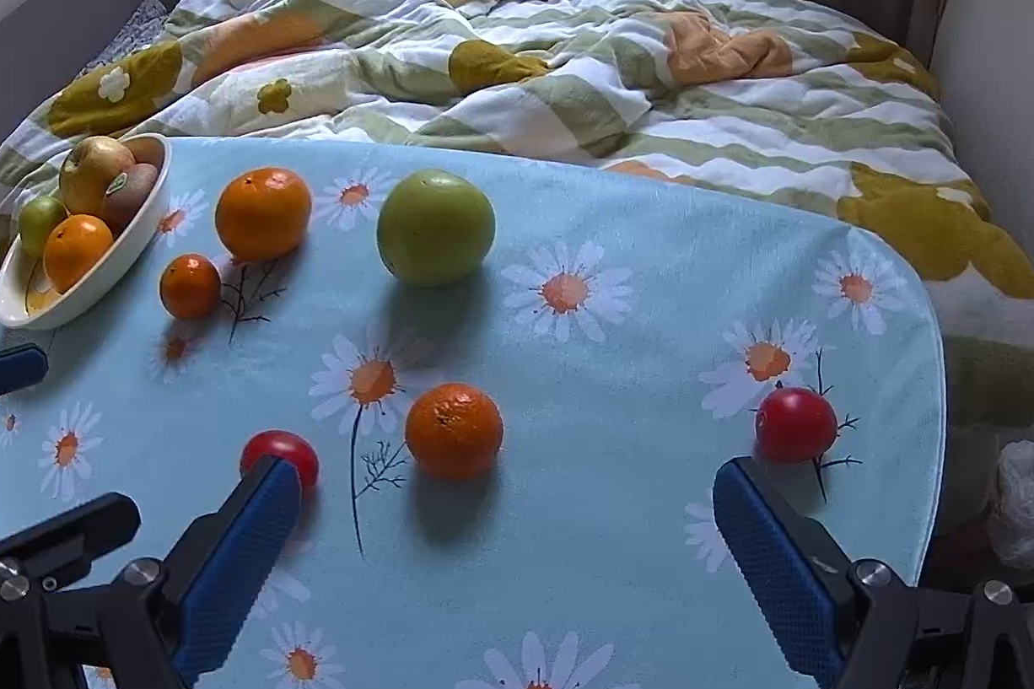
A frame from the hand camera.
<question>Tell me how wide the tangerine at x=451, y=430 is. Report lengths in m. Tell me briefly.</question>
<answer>Around 0.035 m, I'd say.</answer>
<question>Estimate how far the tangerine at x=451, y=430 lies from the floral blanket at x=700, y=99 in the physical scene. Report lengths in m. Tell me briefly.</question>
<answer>Best guess: 0.653 m.</answer>
